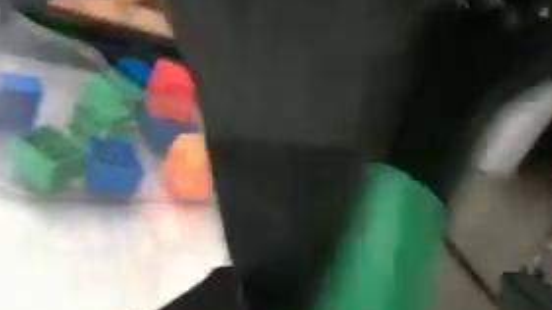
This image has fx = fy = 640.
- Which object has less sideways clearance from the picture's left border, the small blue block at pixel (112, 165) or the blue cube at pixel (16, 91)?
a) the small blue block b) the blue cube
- b
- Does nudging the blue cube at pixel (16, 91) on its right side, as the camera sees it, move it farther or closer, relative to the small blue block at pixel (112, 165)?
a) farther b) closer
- a
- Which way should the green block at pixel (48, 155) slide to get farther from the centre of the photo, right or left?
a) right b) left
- b
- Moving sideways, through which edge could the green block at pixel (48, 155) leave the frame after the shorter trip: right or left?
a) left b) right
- a
